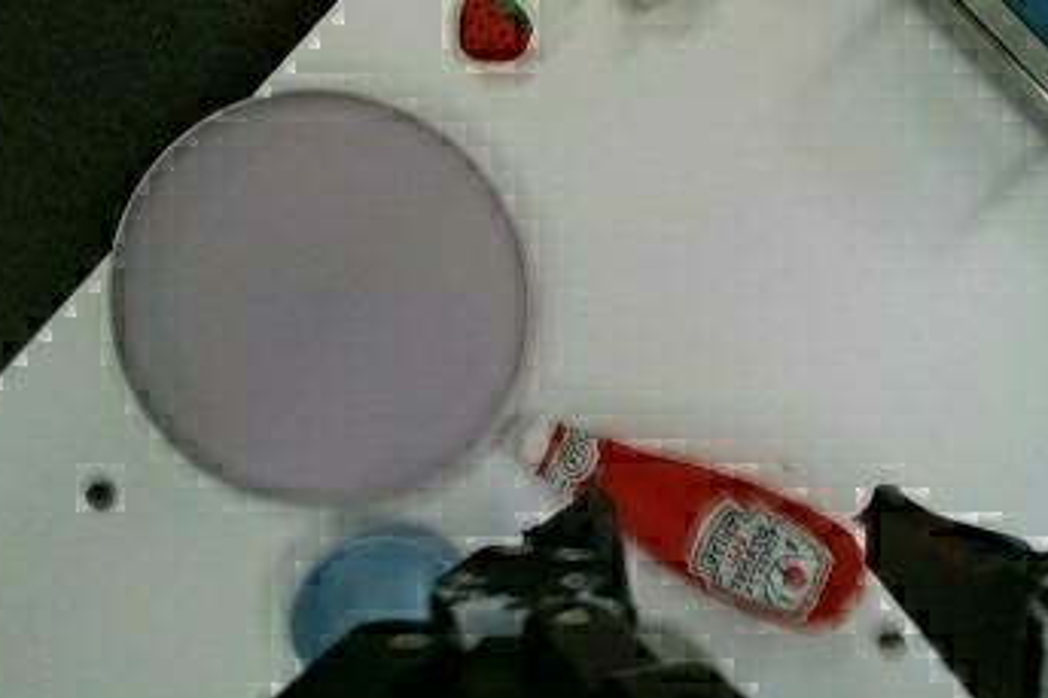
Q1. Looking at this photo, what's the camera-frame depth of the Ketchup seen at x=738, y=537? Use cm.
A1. 53.7 cm.

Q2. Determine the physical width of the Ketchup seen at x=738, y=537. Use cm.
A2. 6.0 cm.

